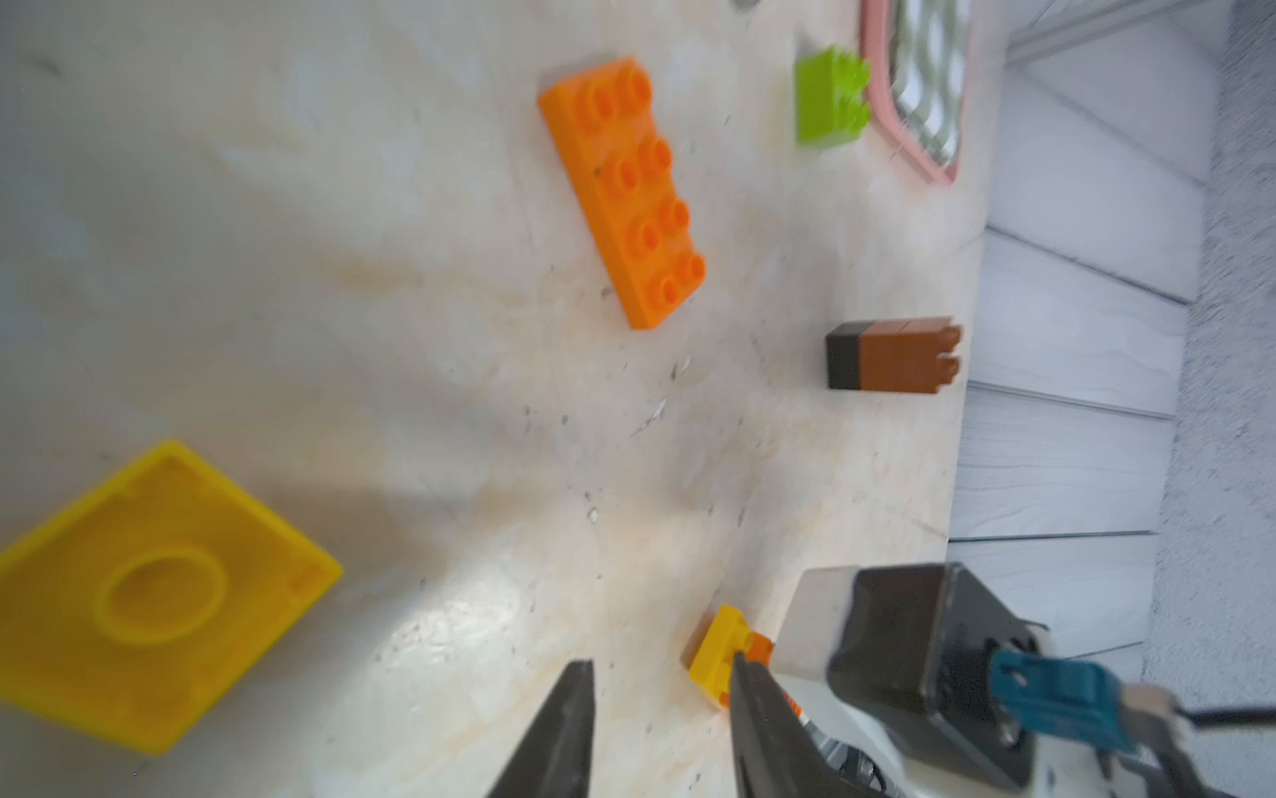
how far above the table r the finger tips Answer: 47 millimeters
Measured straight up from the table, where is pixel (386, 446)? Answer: 0 millimeters
